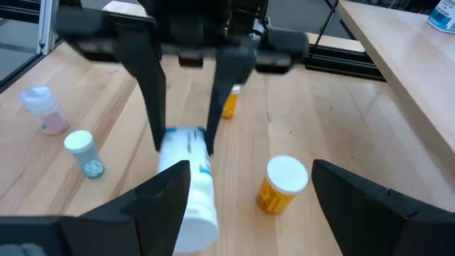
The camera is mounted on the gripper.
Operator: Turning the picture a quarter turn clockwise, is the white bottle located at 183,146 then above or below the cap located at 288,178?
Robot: Above
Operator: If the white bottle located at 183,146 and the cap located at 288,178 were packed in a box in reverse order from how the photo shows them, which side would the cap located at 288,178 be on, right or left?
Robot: Left
